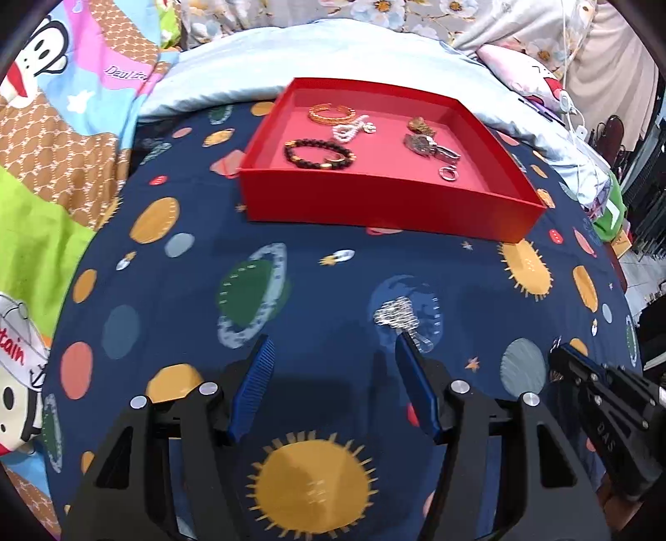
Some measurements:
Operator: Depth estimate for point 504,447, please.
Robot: 5.4 cm.
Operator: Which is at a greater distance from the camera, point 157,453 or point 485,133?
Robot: Point 485,133.
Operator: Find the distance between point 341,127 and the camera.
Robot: 25.2 cm.
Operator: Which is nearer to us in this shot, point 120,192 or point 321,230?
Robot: Point 321,230.
